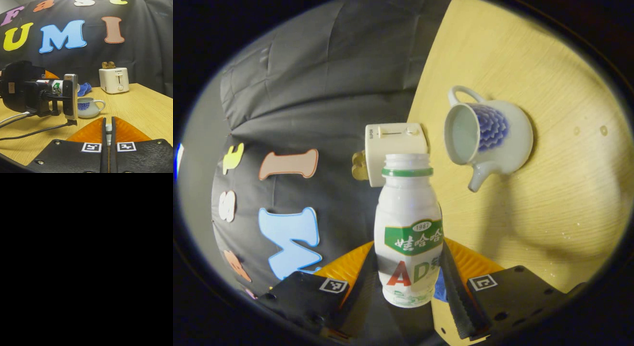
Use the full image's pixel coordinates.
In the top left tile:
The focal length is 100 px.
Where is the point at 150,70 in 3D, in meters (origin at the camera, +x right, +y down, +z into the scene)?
(0.475, -0.135, 0.663)

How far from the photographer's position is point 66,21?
674 millimetres

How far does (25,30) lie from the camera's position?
2.312 ft

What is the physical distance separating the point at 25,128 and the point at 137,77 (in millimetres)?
801

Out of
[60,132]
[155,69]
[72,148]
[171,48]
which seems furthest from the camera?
[155,69]

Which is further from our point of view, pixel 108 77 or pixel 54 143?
pixel 108 77

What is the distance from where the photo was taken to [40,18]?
67.5 centimetres

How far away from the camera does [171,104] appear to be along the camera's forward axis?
0.292 meters

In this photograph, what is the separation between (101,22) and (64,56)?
1.396 feet

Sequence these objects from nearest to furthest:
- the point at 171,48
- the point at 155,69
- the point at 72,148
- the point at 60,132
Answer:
1. the point at 72,148
2. the point at 60,132
3. the point at 171,48
4. the point at 155,69

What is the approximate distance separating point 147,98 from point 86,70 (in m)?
0.488

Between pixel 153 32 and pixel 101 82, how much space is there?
24.20 inches

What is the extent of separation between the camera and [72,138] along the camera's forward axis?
0.287 ft

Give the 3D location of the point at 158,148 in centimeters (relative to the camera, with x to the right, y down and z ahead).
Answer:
(5.1, 5.4, 4.6)

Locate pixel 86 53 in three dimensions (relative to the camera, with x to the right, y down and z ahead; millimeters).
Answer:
(-9, -274, 731)

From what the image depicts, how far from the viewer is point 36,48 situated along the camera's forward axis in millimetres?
762

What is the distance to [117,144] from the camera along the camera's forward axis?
6.7cm

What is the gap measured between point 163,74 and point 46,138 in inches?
32.32

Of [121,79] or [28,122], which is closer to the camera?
[28,122]

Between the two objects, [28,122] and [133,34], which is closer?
[28,122]

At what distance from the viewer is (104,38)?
2.266ft

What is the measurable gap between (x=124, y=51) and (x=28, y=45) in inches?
33.36

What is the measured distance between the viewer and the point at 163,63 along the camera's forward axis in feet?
1.920
